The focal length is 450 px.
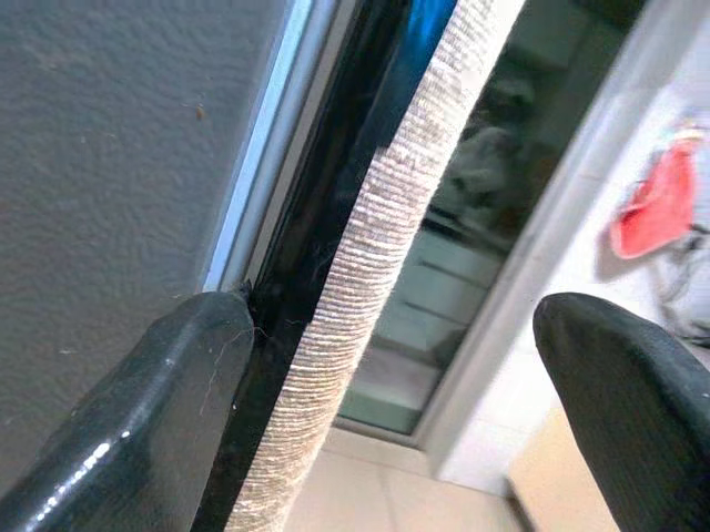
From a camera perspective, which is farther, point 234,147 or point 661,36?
point 661,36

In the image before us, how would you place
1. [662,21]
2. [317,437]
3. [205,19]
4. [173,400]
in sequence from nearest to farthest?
[173,400], [205,19], [317,437], [662,21]

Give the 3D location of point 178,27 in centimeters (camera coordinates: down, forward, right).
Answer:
(-4.8, 8.8, -3.7)

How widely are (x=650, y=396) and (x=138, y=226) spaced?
0.323 feet

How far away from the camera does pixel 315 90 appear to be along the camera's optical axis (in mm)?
89

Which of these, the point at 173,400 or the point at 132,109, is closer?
the point at 173,400

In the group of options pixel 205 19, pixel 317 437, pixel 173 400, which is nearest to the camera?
pixel 173 400

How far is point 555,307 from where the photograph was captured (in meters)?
0.096

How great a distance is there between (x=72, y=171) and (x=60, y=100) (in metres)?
0.014

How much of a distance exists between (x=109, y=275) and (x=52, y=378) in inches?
1.27

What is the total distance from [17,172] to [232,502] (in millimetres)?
88

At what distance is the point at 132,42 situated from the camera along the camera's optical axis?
0.086 meters

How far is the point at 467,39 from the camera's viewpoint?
0.086m

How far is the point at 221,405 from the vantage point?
8.2cm

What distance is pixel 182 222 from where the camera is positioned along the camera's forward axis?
9.9 cm

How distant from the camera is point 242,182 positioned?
9.6cm

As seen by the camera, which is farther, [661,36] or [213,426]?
[661,36]

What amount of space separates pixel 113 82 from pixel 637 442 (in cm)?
11.2

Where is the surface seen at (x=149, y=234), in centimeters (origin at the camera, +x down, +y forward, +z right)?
(-0.8, 9.8, -4.7)

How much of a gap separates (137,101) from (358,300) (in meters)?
0.063

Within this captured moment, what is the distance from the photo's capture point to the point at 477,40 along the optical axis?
0.087 metres

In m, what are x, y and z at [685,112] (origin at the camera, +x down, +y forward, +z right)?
(-0.342, 0.974, 0.687)

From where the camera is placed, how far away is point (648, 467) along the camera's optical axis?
2.56 inches
